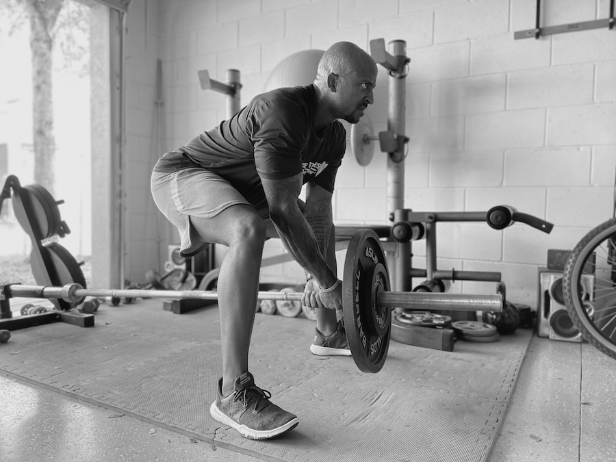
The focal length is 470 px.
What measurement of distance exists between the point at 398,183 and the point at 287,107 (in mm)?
1697

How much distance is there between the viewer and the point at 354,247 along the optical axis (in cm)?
146

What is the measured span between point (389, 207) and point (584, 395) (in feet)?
5.07

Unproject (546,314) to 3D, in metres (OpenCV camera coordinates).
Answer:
(1.31, 0.46, 2.58)

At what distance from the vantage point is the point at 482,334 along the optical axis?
2467 millimetres

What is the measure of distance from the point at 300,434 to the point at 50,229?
2192mm

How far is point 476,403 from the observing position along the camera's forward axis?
169cm

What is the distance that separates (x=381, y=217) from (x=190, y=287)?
5.32ft

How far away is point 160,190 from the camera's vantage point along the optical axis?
1815mm

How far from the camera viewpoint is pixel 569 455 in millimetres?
1341

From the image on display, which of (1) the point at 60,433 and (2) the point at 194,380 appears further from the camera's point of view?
(2) the point at 194,380

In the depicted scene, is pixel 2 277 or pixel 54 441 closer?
pixel 54 441

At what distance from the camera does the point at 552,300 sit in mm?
2529

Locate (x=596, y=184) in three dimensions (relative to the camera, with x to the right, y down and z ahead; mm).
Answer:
(1679, -271, 2736)

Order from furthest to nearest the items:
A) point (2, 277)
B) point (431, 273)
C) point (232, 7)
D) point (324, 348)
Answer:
point (2, 277) → point (232, 7) → point (431, 273) → point (324, 348)

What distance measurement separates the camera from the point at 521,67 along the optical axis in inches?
115

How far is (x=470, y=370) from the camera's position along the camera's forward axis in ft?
6.70

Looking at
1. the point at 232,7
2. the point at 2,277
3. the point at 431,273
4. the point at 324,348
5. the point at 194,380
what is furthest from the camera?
the point at 2,277

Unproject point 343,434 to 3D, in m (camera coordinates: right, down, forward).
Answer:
(0.11, 0.63, 1.45)

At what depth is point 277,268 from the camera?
3805mm

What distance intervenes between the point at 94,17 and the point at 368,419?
3.80 meters

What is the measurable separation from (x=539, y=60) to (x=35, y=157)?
612 cm

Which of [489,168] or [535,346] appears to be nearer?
[535,346]
